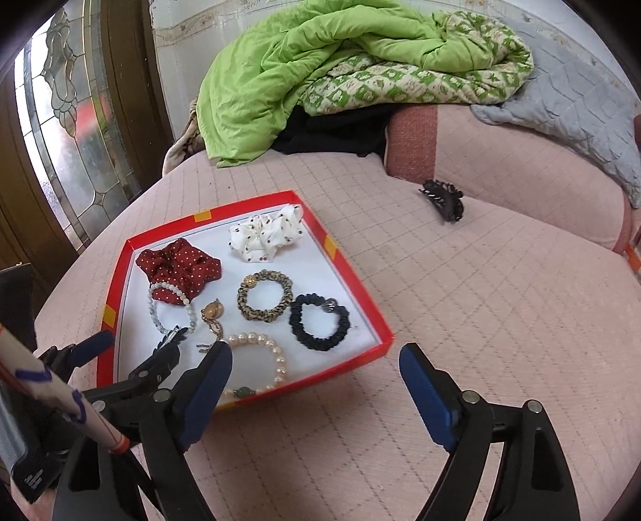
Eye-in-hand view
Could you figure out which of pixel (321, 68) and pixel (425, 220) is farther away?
Pixel (321, 68)
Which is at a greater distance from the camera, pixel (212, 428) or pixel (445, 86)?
Pixel (445, 86)
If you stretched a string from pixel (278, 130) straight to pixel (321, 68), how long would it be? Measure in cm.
18.7 centimeters
